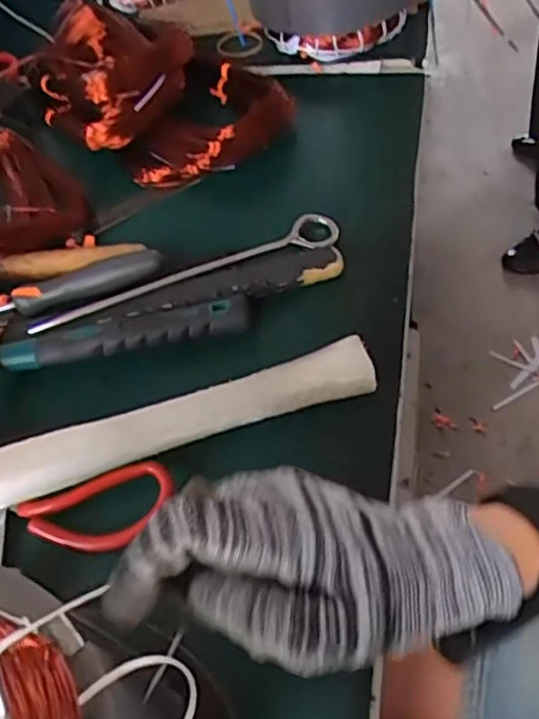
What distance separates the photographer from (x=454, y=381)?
1234 mm

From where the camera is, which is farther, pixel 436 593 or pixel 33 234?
pixel 33 234

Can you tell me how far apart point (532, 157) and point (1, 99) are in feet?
4.279

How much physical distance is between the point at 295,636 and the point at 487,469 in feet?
3.249

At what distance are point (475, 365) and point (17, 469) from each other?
1013 millimetres

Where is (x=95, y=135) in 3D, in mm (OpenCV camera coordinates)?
(-143, -184, 565)

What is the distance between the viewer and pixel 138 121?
22.18 inches

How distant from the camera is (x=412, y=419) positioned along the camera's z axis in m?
0.828

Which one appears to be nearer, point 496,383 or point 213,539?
point 213,539

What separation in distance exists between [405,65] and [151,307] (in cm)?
33.3

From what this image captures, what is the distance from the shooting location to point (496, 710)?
45.7 centimetres

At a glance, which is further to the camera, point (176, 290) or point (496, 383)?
point (496, 383)

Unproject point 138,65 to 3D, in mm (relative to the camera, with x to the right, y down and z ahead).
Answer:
(-108, -244, 567)

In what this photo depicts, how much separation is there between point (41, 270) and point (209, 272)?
12.9cm

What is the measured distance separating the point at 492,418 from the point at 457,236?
49.1cm

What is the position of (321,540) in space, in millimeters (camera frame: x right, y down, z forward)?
(19, 64, 239)

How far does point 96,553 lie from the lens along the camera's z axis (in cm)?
38.5

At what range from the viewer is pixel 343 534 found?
246 millimetres

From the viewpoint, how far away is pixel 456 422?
1199mm

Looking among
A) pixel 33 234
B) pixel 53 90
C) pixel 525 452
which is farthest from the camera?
pixel 525 452

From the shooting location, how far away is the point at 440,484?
1127 millimetres

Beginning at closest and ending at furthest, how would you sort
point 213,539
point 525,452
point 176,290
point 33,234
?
point 213,539
point 176,290
point 33,234
point 525,452

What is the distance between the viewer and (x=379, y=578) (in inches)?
9.60
